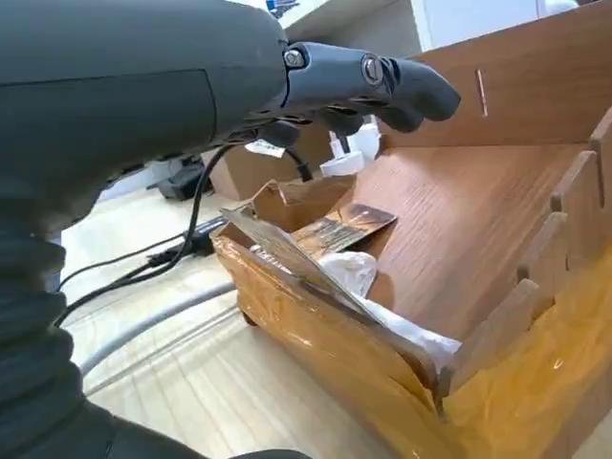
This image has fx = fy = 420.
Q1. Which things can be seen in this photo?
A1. There is a dark robotic hand, a brown open box with shiny tape on it, some clear or white plastic, black and grey cables, and a light wooden surface.

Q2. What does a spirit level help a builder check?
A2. It helps check whether a surface is perfectly horizontal or vertical.

Q3. Report the depth value at the point located at <339, 230>.
A3. 246 mm

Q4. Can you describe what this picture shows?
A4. A dark robotic hand reaches over an open brown container holding a few items, with cables lying on a light wooden surface beside it.

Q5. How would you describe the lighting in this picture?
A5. The scene is brightly lit, with the pale surface and background looking quite washed out.

Q6. Depth estimate for the spot at pixel <579, 95>, please.
A6. 176 mm

Q7. Can you tell if the spot at pixel <541, 314> is more than 140 mm away from the camera? Yes or no?
A7. no

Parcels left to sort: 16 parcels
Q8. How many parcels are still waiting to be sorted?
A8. There are 16 parcels left to sort.

